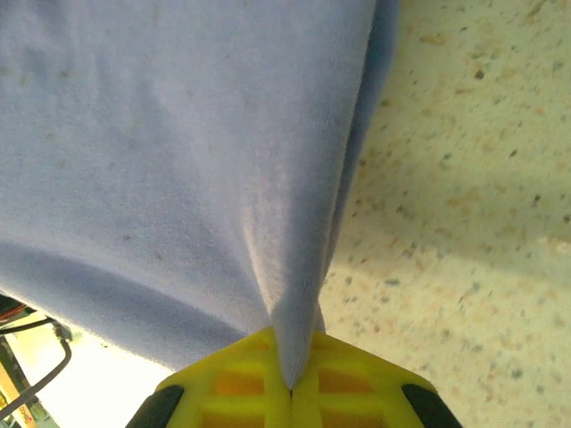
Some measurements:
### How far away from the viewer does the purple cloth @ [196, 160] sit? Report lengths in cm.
approximately 12.9 cm

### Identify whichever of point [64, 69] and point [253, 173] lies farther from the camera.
point [64, 69]

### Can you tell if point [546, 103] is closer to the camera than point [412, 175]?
yes

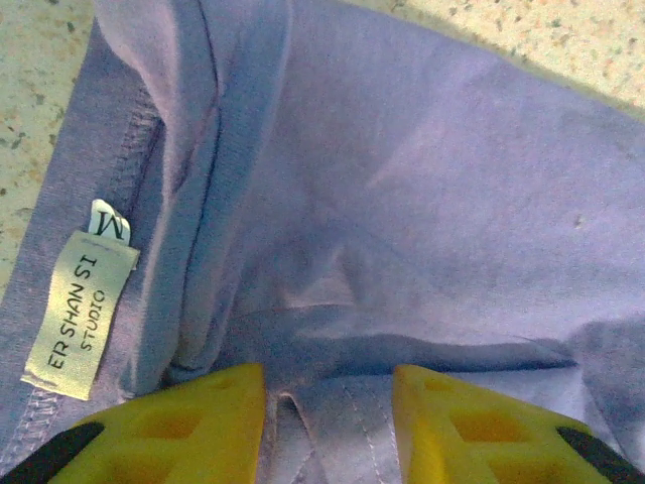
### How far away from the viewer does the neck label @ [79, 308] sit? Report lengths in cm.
approximately 9.5 cm

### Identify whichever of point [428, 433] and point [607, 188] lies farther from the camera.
point [607, 188]

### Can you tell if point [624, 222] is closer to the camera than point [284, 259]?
no

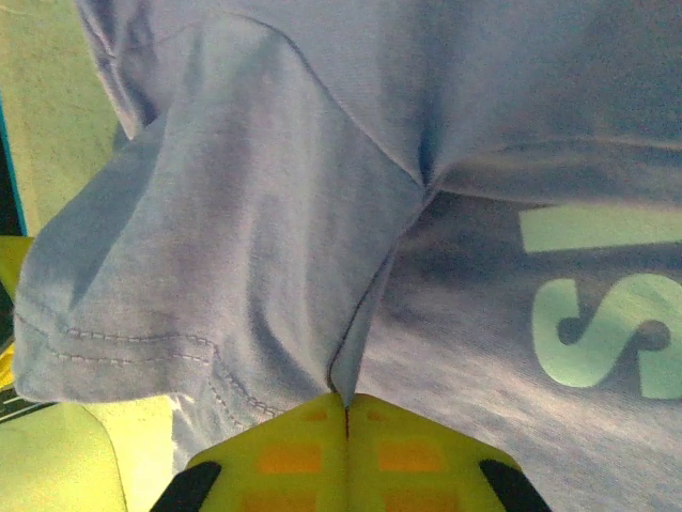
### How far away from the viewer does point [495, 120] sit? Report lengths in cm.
approximately 9.6 cm

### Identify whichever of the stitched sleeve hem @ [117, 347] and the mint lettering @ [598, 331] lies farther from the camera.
the stitched sleeve hem

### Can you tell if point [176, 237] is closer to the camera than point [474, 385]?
no

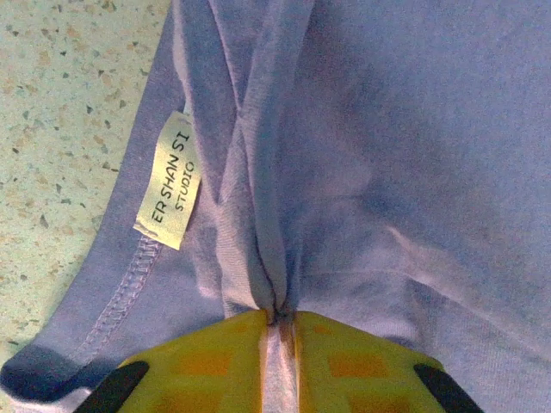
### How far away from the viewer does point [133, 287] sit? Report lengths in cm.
approximately 10.7 cm

